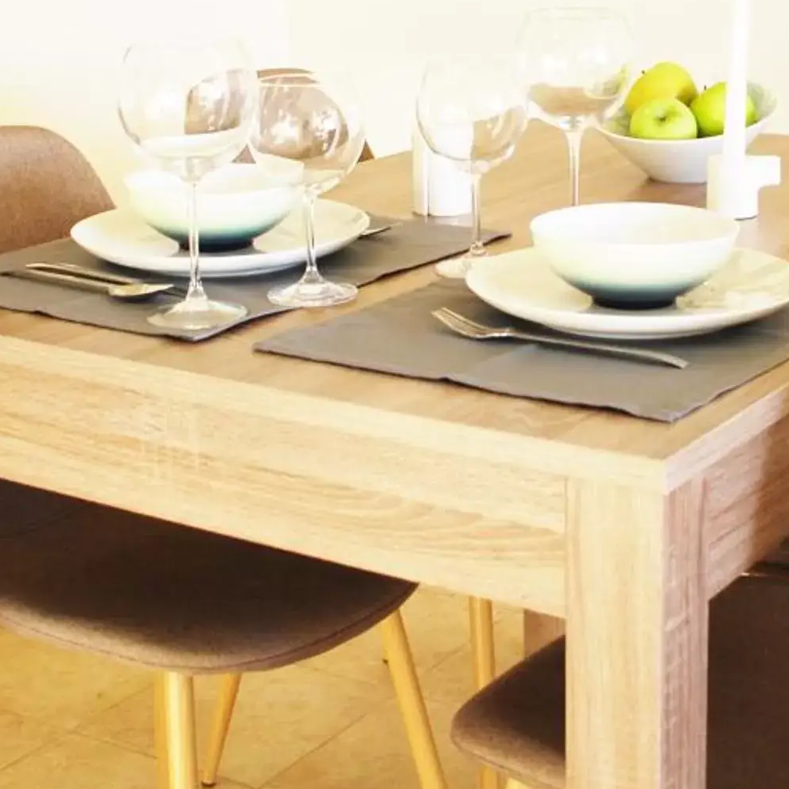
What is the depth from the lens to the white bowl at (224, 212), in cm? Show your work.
Edge pixels: (131, 207), (295, 201)
True size parallel to the image plane ≈ 14.7 cm
Size in the image = √((295 − 131)² + (207 − 201)²) = 164 px
Focal length ≈ 1900 px
Distance = focal length × true size ÷ size in the image = 1900 × 14.7 ÷ 164 = 170.3 cm
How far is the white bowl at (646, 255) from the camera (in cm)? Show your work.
Edge pixels: (531, 239), (737, 239)
True size parallel to the image plane ≈ 15.8 cm
Size in the image = 737 − 531 = 206 px
Distance = focal length × true size ÷ size in the image = 1900 × 15.8 ÷ 206 = 145.7 cm
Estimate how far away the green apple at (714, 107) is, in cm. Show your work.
Edge pixels: (692, 116), (767, 95)
True size parallel to the image plane ≈ 8.3 cm
Size in the image = √((767 − 692)² + (116 − 95)²) = 78 px
Distance = focal length × true size ÷ size in the image = 1900 × 8.3 ÷ 78 = 202.2 cm
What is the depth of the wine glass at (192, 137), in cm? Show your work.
Edge pixels: (186, 34), (186, 324)
True size parallel to the image plane ≈ 24.5 cm
Size in the image = 324 − 34 = 290 px
Distance = focal length × true size ÷ size in the image = 1900 × 24.5 ÷ 290 = 160.5 cm
